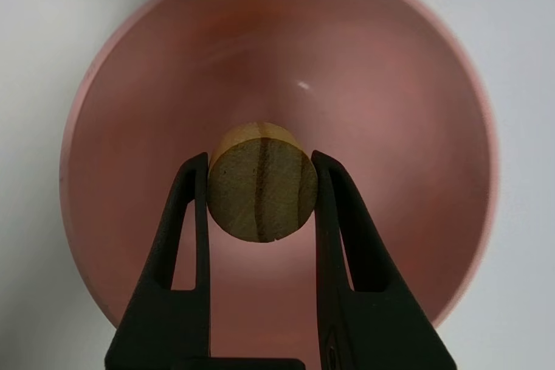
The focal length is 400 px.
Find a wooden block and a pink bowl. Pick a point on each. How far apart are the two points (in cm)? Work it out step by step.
Wooden block: pixel (263, 184), depth ~ 10.7 cm
Pink bowl: pixel (295, 45), depth ~ 17.5 cm
Difference across the image ~ 6.5 cm
Depth difference = 17.5 - 10.7 = 6.8 cm
Distance = sqrt(difference across the image**2 + depth difference**2) = sqrt(6.5**2 + 6.8**2) = 9.4 cm
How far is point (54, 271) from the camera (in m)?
0.205
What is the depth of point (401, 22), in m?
0.142
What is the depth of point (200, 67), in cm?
17.6
